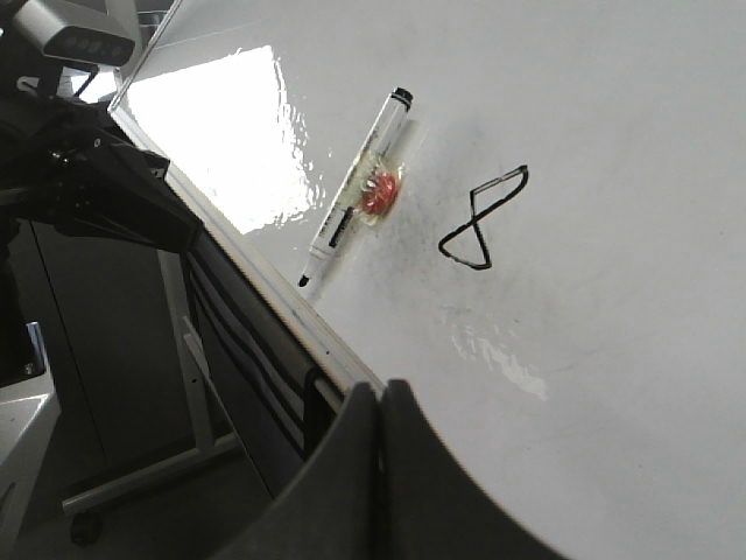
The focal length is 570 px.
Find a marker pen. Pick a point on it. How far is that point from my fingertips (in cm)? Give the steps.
Where the fingertips would meet: at (381, 422), depth ≈ 11.7 cm
Marker pen: at (385, 133), depth ≈ 35.6 cm
Forward = object depth - fingertip depth = 35.6 - 11.7 = 23.9 cm
Right of the fingertips ≈ 0.4 cm
Down from the fingertips ≈ -11.6 cm
Total distance = √(forward² + right² + down²) = √(23.9² + 0.4² + (-11.6)²) = 26.6 cm
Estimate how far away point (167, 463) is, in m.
1.255
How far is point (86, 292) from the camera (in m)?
1.008
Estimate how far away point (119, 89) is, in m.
0.860
